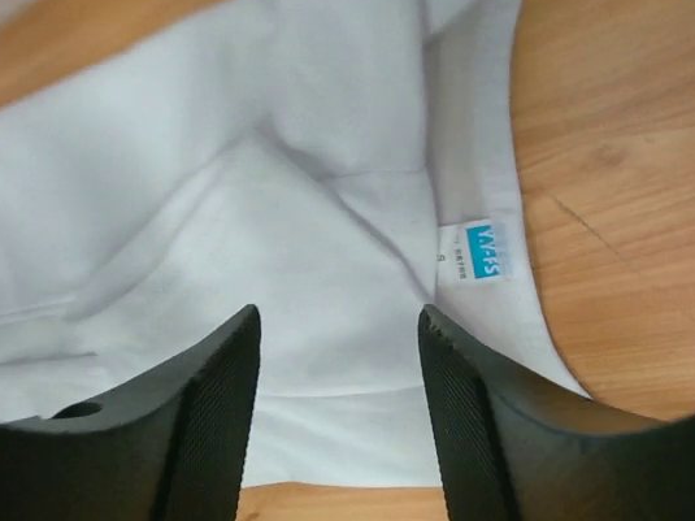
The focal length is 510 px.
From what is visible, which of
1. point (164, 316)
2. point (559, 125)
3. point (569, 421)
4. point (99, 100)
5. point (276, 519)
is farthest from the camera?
point (276, 519)

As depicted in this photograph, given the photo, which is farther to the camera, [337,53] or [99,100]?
[99,100]

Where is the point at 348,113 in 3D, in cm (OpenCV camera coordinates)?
(0.1, -5.8, 19.7)

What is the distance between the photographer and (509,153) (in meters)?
0.185

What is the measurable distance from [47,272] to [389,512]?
0.236m

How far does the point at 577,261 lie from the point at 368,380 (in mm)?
111

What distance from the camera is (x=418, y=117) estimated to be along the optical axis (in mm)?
189

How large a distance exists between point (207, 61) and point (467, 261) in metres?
0.135

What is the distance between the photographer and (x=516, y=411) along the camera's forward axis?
0.243 feet

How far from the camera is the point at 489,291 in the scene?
210 mm

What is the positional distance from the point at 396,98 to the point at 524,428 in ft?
0.488

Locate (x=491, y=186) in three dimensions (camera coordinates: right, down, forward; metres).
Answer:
(0.055, -0.028, 0.192)

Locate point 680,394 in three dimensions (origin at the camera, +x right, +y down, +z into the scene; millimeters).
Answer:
(135, 54, 204)

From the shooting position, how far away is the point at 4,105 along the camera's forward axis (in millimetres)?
245

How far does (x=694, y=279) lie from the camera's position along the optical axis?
0.184 metres

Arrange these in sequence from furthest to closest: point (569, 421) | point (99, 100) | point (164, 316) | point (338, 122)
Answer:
point (164, 316) > point (99, 100) > point (338, 122) > point (569, 421)

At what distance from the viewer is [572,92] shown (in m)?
0.171

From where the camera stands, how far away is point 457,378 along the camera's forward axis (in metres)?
0.102

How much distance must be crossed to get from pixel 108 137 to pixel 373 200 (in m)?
0.131

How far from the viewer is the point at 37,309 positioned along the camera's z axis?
300 millimetres

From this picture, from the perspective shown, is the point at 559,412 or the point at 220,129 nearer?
the point at 559,412

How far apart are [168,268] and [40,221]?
80mm

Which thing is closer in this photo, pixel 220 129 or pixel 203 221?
pixel 220 129
